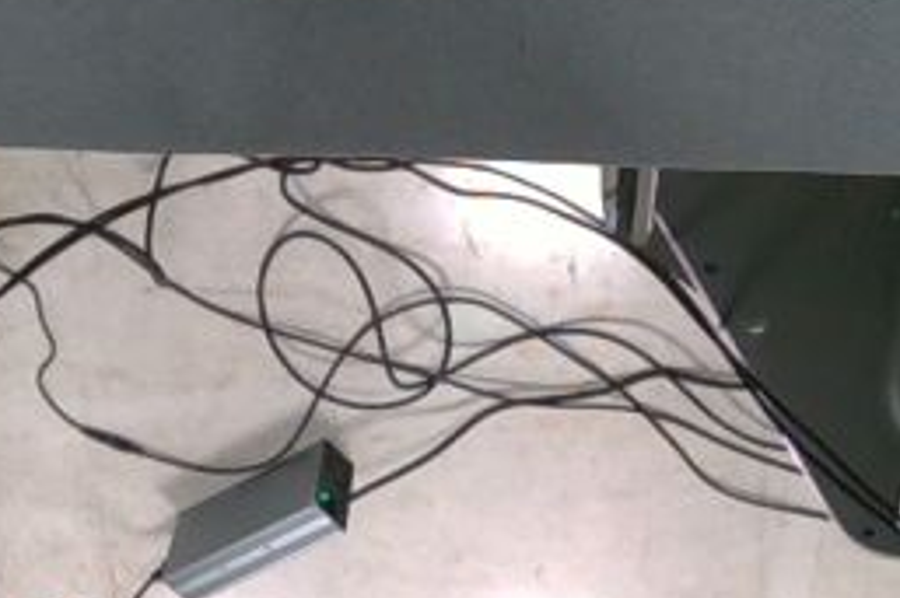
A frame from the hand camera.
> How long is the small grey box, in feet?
0.8 feet
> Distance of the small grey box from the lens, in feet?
4.5 feet
